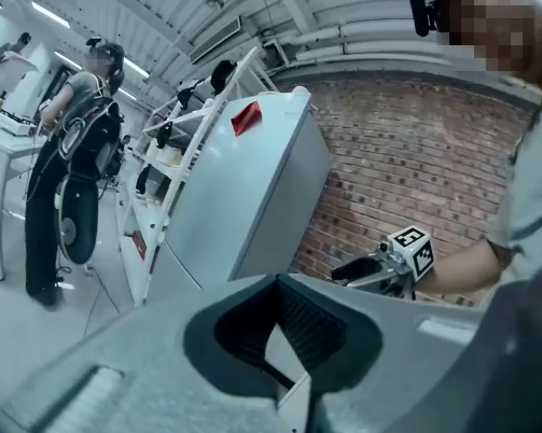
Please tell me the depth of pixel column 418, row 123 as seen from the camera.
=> 73.0 centimeters.
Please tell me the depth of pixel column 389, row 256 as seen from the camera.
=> 27.3 centimeters.
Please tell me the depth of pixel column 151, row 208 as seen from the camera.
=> 130.6 centimeters.
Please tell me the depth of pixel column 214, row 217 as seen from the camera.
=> 62.0 centimeters.
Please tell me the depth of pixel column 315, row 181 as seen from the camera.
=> 82.8 centimeters.
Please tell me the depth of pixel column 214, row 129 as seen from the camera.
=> 76.1 centimeters.
